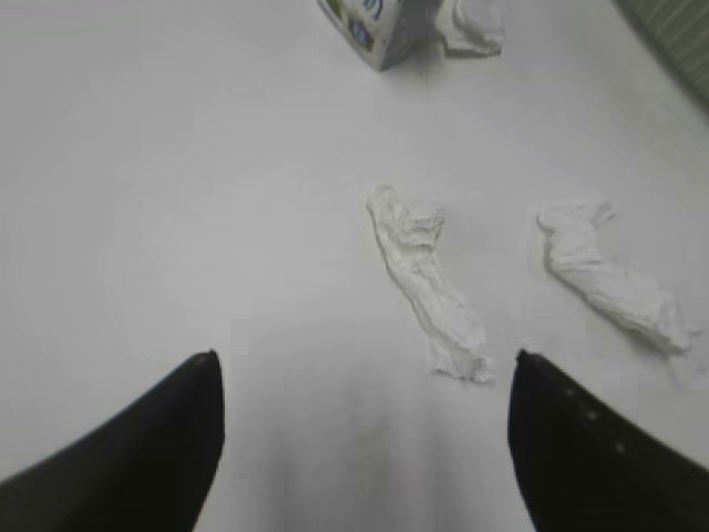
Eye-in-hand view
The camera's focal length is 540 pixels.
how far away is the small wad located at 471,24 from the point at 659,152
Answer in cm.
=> 14.4
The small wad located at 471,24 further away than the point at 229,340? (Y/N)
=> Y.
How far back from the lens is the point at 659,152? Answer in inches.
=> 13.7
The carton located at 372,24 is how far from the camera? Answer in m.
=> 0.305
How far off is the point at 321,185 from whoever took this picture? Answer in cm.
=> 31.3
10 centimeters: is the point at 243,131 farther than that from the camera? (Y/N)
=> Y.
